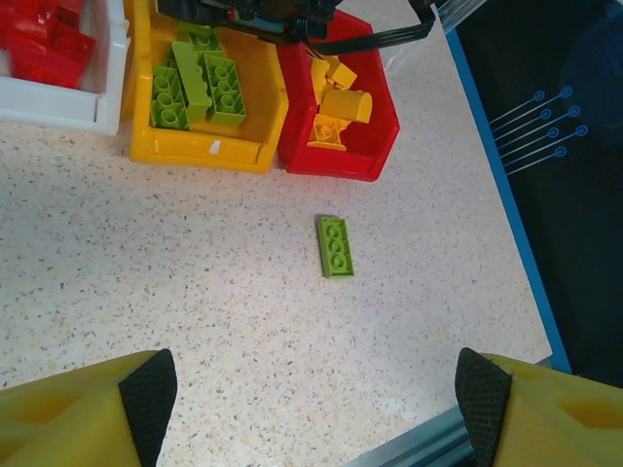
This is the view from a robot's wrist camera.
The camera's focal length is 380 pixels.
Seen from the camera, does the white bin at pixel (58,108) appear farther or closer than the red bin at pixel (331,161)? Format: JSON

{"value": "closer"}

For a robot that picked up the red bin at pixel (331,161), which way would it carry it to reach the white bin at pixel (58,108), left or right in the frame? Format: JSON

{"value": "left"}

